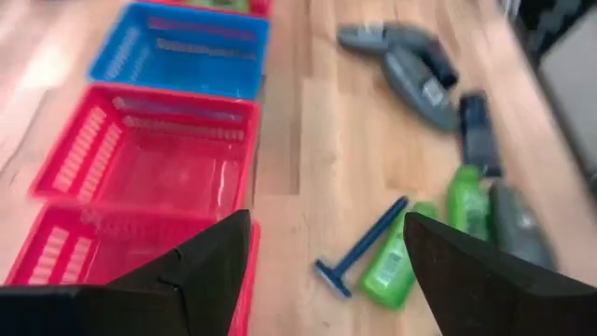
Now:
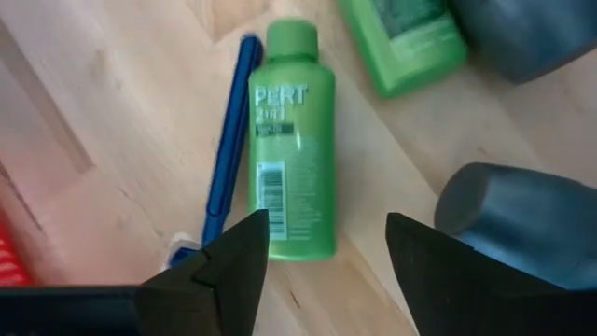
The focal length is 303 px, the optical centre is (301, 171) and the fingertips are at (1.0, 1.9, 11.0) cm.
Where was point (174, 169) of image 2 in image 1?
[336, 224]
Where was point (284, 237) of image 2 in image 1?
[385, 284]
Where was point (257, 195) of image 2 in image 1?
[385, 260]
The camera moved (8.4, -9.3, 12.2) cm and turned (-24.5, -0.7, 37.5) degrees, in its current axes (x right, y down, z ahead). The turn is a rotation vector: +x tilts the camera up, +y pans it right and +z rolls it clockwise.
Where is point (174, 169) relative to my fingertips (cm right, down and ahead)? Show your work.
Same point in image 1: (336, 224)
Lens distortion: small
Corrected for the turn = (336, 224) rotated by (24.5, 0.7, -37.5) degrees = (324, 66)
Disparity in x = 324 - 174 = 150 px
Pixels from centre = 324 - 301 = 23 px
Depth = (focal length × move right - pixels from centre × move ahead) / disparity = (303 × 8.4 - 23 × 12.2) / 150 = (2545.2 - 280.6) / 150 = 2264.6 / 150 = 15.1 cm
Right of the camera = (x - centre x) × depth / focal length = (174 - 301) × 15.1 / 303 = -6.3 cm
Down from the camera = (y - centre y) × depth / focal length = (169 - 171) × 15.1 / 303 = -0.1 cm
From the fingertips = (right, down, depth) - fingertips = (-6.3, -0.1, 15.1) - (1.0, 1.9, 11.0) = (-7.3, -2.0, 4.1) cm
Would the fingertips close on that exact spot? no
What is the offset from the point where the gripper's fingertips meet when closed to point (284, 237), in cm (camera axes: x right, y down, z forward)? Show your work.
Same point in image 1: (385, 284)
Lens distortion: small
Corrected for the turn = (385, 284) rotated by (24.5, 0.7, -37.5) degrees = (396, 85)
Disparity in y = 85 - 237 = -152 px
Pixels from centre = 85 - 171 = -86 px
Depth = (focal length × move down - pixels from centre × move ahead) / disparity = (303 × (-9.3) - (-86) × 12.2) / (-152) = (-2817.9 - (-1049.2)) / (-152) = -1768.7 / (-152) = 11.6 cm
Right of the camera = (x - centre x) × depth / focal length = (284 - 301) × 11.6 / 303 = -0.7 cm
Down from the camera = (y - centre y) × depth / focal length = (237 - 171) × 11.6 / 303 = 2.5 cm
From the fingertips = (right, down, depth) - fingertips = (-0.7, 2.5, 11.6) - (1.0, 1.9, 11.0) = (-1.7, 0.6, 0.6) cm
Would the fingertips close on that exact spot? yes
